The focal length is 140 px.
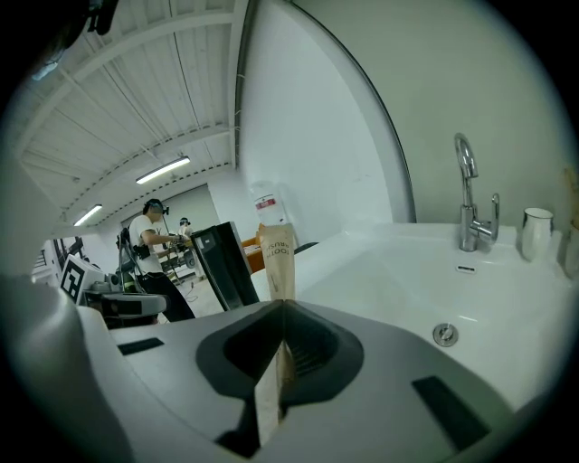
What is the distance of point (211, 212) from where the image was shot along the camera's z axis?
3454 mm

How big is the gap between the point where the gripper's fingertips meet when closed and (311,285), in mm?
273

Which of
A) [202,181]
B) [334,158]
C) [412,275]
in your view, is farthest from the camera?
[202,181]

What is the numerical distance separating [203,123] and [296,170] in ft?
7.03

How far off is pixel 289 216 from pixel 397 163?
1066 mm

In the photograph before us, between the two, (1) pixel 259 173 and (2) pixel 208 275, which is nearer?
(2) pixel 208 275

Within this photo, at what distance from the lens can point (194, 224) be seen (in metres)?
3.33

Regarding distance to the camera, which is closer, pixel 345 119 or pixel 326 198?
pixel 345 119

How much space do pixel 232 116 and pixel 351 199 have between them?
222.0 centimetres

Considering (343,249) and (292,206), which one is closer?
(343,249)

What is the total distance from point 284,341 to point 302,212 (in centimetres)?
102.8

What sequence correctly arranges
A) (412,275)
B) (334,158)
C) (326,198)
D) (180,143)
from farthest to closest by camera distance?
(180,143) > (326,198) > (334,158) > (412,275)

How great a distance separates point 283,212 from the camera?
1.38 meters

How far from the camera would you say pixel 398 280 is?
319 mm

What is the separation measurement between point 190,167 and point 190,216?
1.30m

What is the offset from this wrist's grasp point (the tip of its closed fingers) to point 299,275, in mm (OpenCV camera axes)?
(43, 84, 307)

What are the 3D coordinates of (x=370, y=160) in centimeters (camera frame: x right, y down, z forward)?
(29.8, -25.7, 42.0)

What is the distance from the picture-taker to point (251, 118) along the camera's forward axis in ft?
4.41

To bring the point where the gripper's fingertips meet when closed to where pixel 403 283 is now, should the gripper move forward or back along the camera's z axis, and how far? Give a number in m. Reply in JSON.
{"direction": "forward", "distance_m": 0.204}

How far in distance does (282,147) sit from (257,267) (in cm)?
139.6

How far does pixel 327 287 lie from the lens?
343 mm

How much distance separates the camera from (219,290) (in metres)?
1.19

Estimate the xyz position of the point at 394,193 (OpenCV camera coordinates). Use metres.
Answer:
(0.393, -0.142, 0.420)

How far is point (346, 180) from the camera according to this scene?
562 millimetres

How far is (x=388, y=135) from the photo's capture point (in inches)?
15.71

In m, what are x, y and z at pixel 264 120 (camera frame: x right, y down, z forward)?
(-0.220, -1.029, 1.056)

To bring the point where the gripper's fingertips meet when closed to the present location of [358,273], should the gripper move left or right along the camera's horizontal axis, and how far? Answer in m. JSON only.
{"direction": "right", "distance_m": 0.213}
